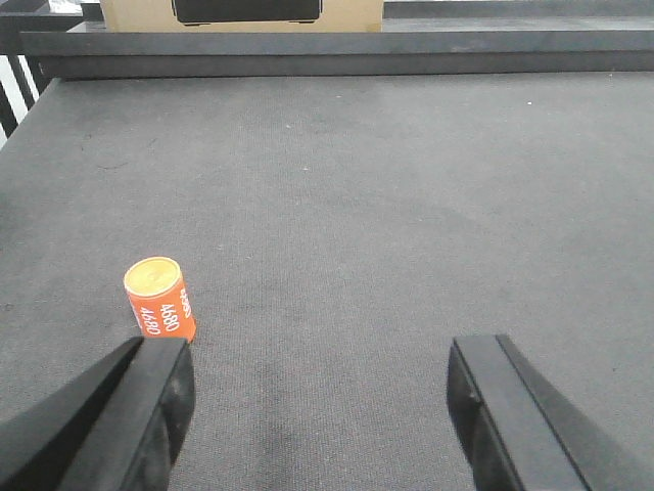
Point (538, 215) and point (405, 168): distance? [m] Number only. 0.17
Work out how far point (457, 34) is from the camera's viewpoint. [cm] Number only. 83
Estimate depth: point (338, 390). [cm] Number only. 41
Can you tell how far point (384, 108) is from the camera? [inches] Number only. 31
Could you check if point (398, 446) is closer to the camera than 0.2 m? Nope
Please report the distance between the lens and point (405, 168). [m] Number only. 0.67
